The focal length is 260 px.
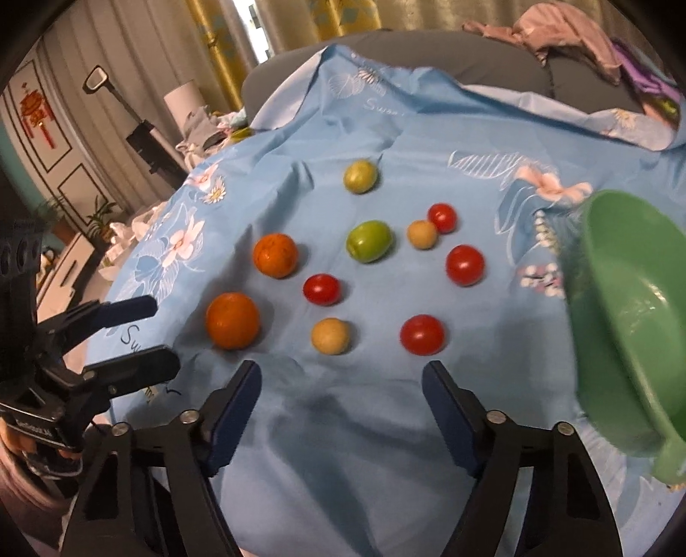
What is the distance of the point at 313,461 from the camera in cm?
12.6

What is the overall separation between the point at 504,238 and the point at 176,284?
1.174ft

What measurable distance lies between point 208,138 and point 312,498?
792 millimetres

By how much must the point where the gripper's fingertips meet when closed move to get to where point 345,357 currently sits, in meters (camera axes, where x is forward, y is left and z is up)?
(0.049, -0.002, -0.007)

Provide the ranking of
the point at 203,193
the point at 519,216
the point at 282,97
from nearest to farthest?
the point at 519,216 < the point at 203,193 < the point at 282,97

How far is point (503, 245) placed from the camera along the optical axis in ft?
0.659

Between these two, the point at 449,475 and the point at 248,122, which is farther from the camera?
the point at 248,122

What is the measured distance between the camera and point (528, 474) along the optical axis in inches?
3.44

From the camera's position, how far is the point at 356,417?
0.147 metres

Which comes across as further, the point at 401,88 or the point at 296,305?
the point at 401,88

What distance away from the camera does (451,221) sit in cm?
21.3

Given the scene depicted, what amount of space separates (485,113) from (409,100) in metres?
0.158

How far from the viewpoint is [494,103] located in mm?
351

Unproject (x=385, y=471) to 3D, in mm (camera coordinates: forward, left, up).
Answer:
(124, -25, -100)

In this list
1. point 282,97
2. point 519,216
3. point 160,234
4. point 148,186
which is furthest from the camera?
point 148,186

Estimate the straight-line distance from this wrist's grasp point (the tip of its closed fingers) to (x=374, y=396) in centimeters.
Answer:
4.0

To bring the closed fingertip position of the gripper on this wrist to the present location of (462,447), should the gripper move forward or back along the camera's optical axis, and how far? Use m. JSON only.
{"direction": "back", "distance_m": 0.062}

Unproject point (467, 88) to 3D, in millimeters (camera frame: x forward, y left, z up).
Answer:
(348, -242, 395)

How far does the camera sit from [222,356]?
17.7cm

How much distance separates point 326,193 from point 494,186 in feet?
0.645

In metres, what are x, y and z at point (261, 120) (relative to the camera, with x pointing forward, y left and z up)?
(0.543, 0.204, 0.440)

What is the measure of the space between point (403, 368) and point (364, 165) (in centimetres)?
22.2

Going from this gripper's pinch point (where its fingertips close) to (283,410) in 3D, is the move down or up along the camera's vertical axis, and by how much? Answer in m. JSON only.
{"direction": "down", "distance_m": 0.026}

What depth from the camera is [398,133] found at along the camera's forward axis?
0.356 m

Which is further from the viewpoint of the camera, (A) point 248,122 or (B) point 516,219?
(A) point 248,122

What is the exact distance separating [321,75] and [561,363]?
2.062 feet

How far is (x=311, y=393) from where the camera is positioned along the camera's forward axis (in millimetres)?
160
